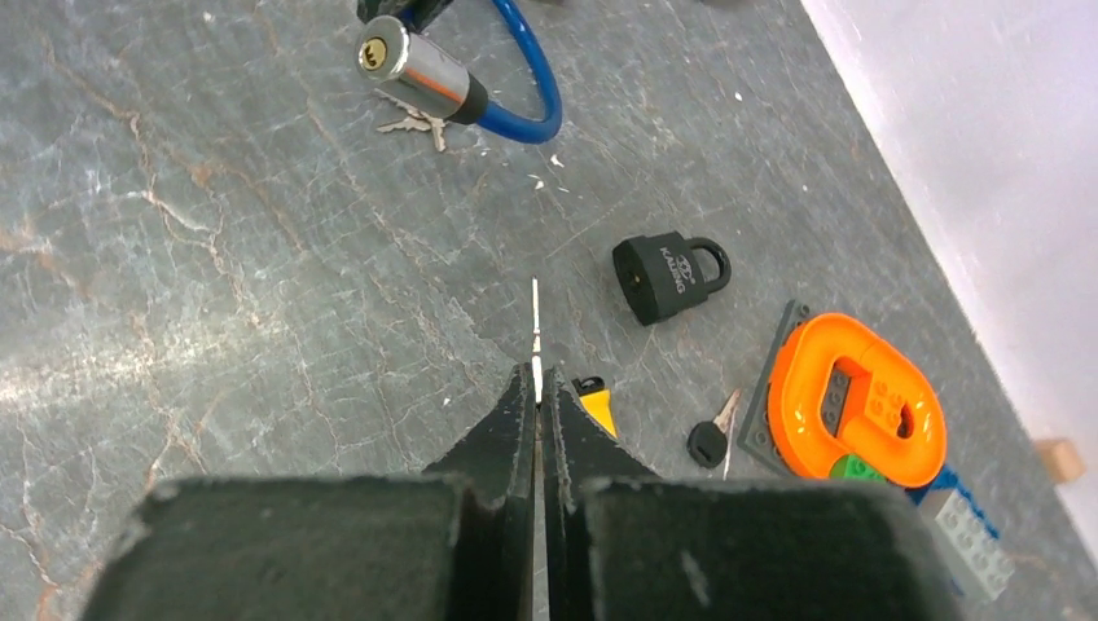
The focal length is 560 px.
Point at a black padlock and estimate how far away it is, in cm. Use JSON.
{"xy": [657, 268], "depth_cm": 35.7}
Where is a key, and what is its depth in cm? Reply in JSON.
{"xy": [707, 440], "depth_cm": 35.9}
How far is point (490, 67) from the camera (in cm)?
39.5
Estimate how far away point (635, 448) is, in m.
0.344
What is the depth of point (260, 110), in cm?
32.4
